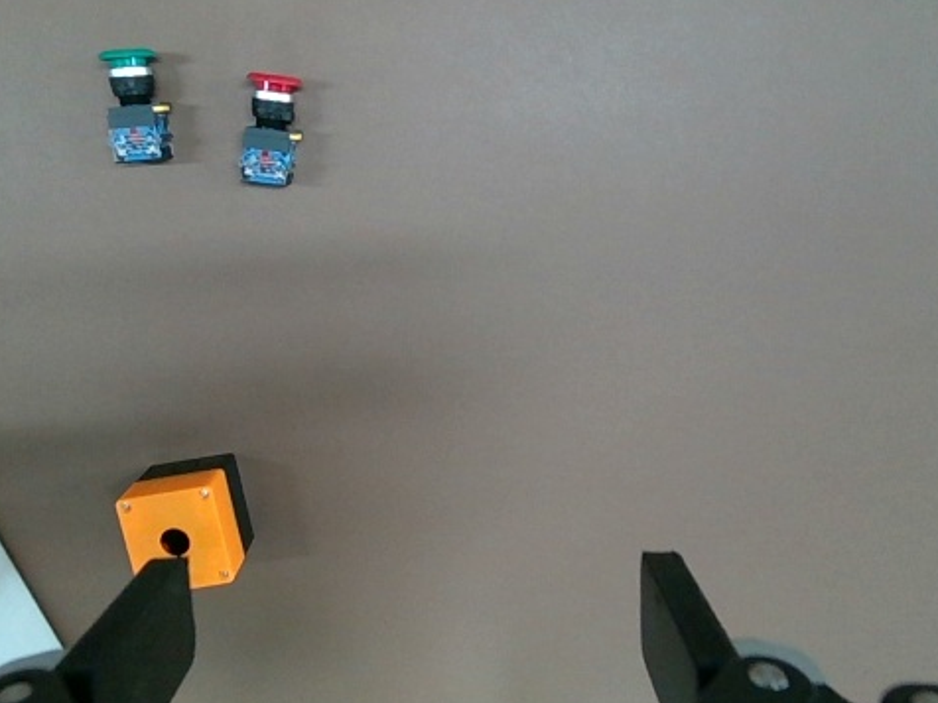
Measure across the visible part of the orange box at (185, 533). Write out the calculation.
True span ≈ 9.5 cm
Opposite edges: (174, 464), (195, 588)
Apparent span = √((195 − 174)² + (588 − 464)²) = 126 px
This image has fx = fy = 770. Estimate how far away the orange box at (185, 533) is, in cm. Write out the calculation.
Distance from the camera = focal length × true span ÷ apparent span = 770 × 9.5 ÷ 126 = 58.1 cm
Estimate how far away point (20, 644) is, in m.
0.591
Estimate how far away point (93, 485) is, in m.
0.615
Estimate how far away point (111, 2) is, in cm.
54.8
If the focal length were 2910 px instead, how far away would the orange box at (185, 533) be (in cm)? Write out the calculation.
Distance from the camera = focal length × true span ÷ apparent span = 2910 × 9.5 ÷ 126 = 219.4 cm
